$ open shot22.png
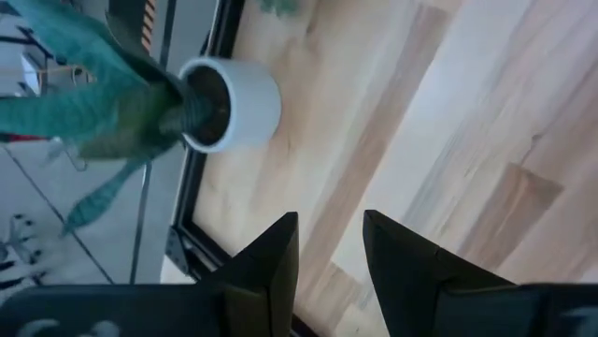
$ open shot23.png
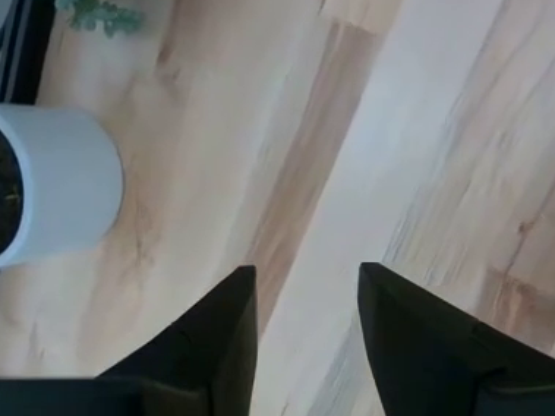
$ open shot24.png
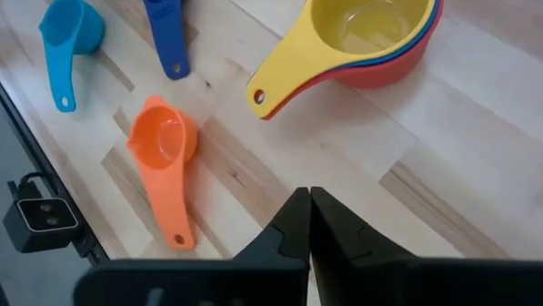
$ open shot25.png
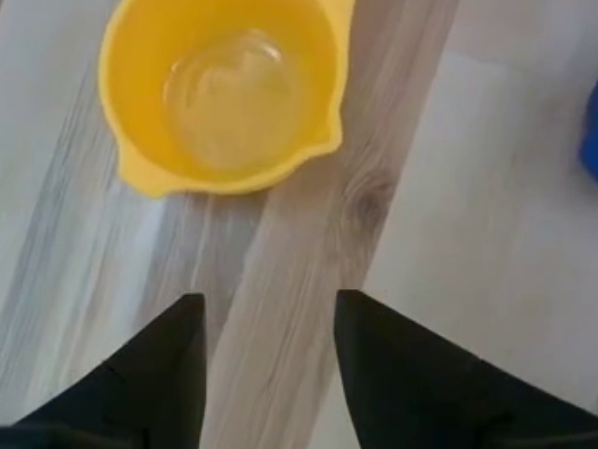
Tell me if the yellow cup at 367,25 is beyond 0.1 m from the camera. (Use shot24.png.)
Yes

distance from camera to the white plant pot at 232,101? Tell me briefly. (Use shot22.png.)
Roughly 0.292 m.

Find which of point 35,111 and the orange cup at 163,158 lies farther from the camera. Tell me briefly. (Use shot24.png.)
Point 35,111 lies farther out.

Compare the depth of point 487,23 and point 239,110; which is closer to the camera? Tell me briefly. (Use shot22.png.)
Going with point 487,23.

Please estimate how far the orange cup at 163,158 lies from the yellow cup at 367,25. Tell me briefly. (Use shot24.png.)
roughly 0.215 m

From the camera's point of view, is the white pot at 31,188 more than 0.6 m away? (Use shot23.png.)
No

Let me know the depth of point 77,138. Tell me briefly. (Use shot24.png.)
Approximately 0.350 m.

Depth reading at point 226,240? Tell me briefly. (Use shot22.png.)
About 0.448 m.

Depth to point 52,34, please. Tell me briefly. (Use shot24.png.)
The depth is 0.346 m.

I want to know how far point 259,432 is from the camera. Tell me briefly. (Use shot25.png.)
Roughly 0.212 m.

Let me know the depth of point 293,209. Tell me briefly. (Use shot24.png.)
It's about 0.084 m away.

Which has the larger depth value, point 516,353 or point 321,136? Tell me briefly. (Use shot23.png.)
It's point 321,136.

